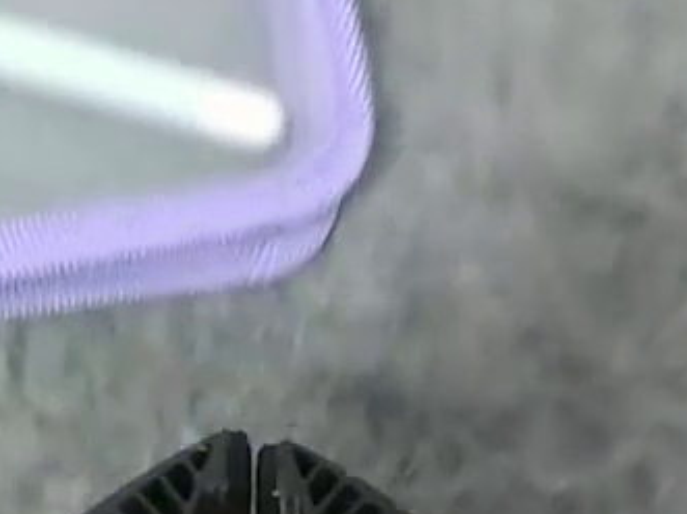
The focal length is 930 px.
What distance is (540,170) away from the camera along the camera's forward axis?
0.196 m

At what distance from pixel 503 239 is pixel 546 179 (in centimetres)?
1.7

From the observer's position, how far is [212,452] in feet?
0.416

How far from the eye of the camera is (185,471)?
122 millimetres

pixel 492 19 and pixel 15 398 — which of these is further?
pixel 492 19

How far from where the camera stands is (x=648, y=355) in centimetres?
18.7

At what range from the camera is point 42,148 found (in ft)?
0.584

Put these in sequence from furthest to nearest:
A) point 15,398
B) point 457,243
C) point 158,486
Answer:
point 457,243 > point 15,398 > point 158,486

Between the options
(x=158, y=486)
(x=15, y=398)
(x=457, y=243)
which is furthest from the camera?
(x=457, y=243)

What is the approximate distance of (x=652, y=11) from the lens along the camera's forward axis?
0.215 meters

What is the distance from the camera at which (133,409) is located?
16.5cm

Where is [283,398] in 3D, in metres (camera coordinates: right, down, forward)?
(-0.011, 0.026, 0.170)

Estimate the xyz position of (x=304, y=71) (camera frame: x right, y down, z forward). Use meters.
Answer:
(-0.008, -0.038, 0.194)

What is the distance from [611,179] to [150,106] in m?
0.096

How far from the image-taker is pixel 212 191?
17.9cm

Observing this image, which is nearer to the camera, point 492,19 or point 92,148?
point 92,148

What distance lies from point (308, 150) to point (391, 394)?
0.051 metres

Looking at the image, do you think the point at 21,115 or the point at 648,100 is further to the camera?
the point at 648,100

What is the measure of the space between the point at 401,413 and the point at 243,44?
8.1 cm

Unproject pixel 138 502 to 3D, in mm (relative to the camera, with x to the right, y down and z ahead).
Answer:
(-25, 30, 114)

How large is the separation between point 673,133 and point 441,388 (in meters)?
0.079

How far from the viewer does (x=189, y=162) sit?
0.599 ft

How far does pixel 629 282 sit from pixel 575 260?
12mm
